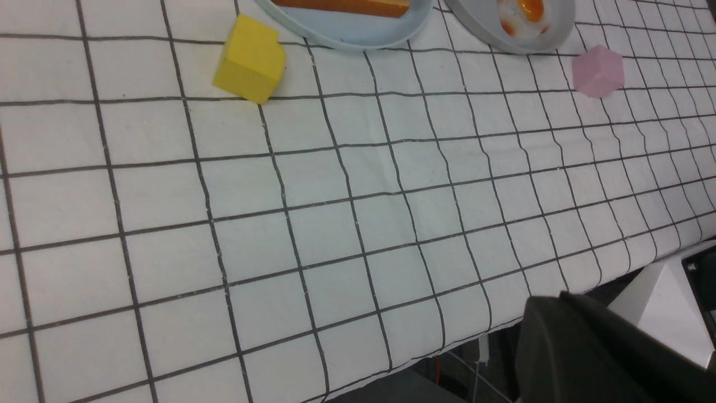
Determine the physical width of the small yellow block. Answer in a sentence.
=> The real-world width of the small yellow block is close to 3.6 cm.
